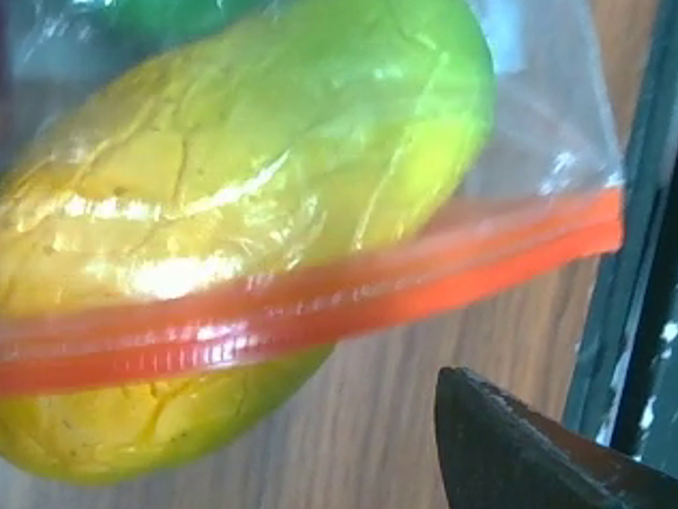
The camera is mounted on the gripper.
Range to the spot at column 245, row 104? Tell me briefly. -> About 12.4 cm from the camera.
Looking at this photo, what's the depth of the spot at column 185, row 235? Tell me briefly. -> Its depth is about 11.9 cm.
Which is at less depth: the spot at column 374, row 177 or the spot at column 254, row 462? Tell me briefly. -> The spot at column 374, row 177 is closer.
